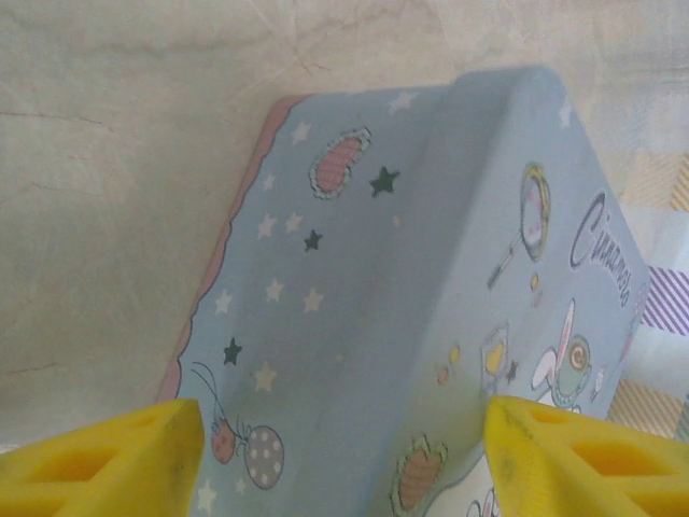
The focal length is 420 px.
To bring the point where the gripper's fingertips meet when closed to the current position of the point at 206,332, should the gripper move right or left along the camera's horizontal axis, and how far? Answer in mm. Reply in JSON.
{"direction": "left", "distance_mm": 36}

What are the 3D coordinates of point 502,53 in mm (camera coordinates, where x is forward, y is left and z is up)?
(202, -79, 99)

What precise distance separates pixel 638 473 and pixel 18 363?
123 mm

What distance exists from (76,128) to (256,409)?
7.3cm

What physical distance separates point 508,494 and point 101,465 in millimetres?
74

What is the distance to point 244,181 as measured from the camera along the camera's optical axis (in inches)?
4.73

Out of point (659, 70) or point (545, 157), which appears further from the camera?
point (659, 70)

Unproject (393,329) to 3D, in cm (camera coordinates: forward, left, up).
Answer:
(7.6, -1.0, -1.2)

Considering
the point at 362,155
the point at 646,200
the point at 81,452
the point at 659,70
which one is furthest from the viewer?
the point at 646,200

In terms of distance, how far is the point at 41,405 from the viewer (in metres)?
0.099

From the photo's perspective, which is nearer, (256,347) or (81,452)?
(81,452)

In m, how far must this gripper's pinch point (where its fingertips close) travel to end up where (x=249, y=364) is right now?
0.024

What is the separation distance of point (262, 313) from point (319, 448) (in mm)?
34

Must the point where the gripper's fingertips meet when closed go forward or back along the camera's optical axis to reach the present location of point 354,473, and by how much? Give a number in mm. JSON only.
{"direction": "back", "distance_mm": 20}

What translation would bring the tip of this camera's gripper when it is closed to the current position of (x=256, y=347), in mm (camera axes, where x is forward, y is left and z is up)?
(4, 19, 15)

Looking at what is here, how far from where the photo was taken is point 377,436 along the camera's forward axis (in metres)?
0.072

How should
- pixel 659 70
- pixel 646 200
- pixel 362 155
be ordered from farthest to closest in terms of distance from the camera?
pixel 646 200 → pixel 659 70 → pixel 362 155

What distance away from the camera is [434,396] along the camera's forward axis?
0.077m

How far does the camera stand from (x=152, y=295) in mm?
112

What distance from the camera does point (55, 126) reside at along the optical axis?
0.292 feet

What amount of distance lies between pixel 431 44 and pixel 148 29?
11.0 centimetres

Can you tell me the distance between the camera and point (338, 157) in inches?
3.85

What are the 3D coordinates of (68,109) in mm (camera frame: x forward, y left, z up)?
(90, 58, 32)

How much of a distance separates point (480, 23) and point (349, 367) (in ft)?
0.571

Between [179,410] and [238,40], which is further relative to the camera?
[238,40]

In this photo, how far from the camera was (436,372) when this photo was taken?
0.248 feet

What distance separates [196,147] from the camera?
111 mm
